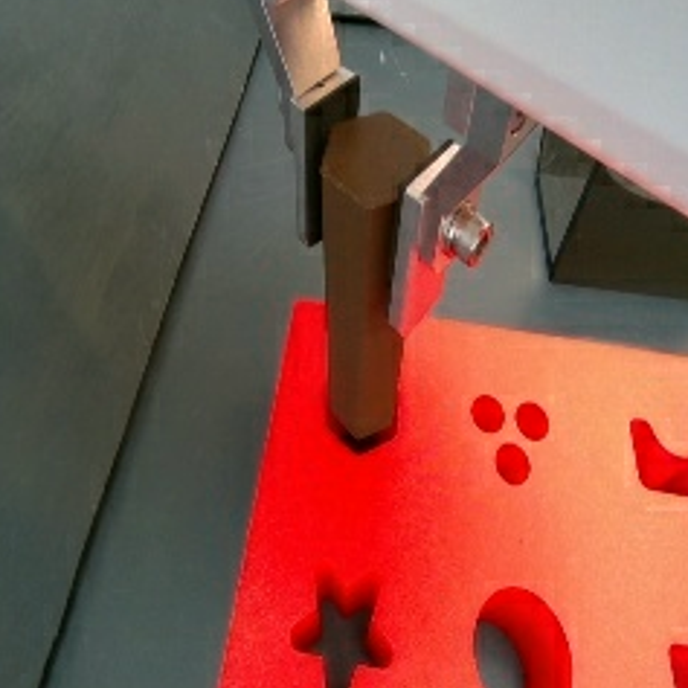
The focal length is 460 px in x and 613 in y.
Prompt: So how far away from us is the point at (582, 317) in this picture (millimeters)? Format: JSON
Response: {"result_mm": 293}

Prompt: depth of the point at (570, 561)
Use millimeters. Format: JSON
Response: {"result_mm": 178}

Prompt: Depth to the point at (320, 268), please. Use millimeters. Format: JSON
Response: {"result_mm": 309}

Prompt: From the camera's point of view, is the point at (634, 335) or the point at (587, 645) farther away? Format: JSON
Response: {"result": "point at (634, 335)"}

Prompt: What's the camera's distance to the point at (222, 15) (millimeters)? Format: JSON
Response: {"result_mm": 382}

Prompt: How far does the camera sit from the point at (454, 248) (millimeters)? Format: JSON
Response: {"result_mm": 108}

